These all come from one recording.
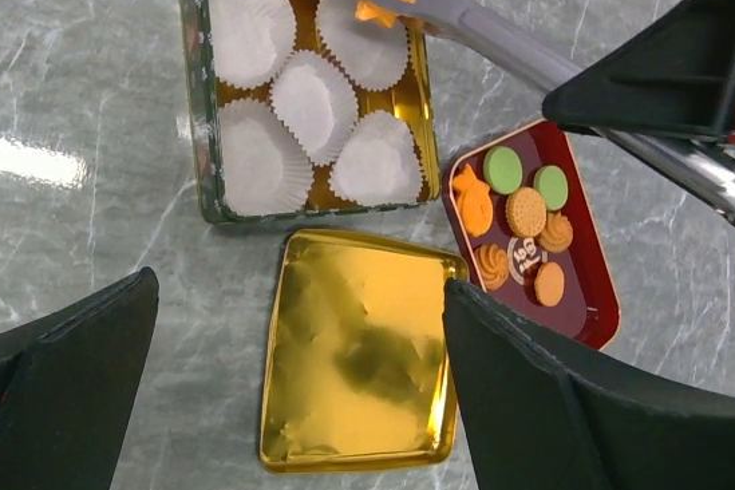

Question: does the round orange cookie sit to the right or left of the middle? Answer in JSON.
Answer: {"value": "right"}

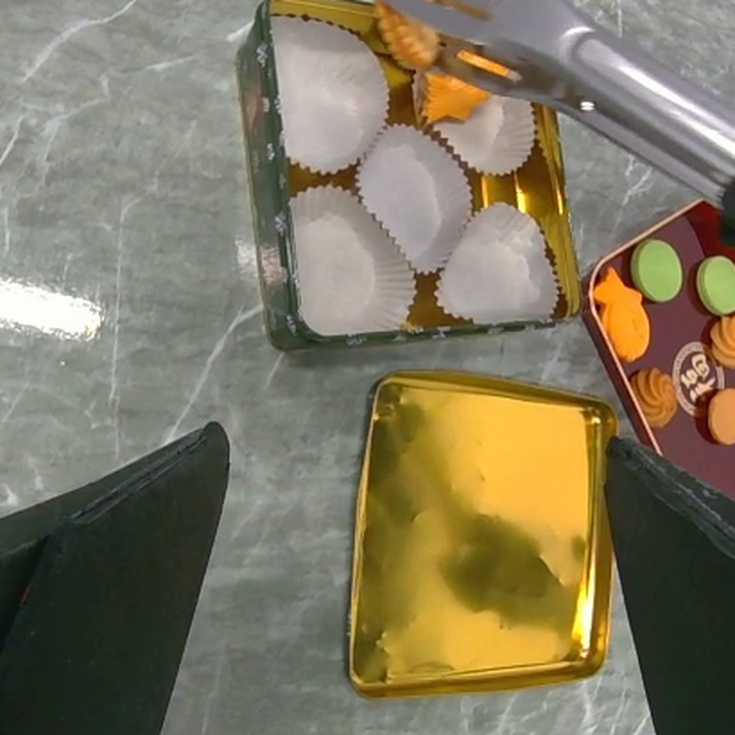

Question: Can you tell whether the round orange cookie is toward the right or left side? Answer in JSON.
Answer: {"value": "right"}

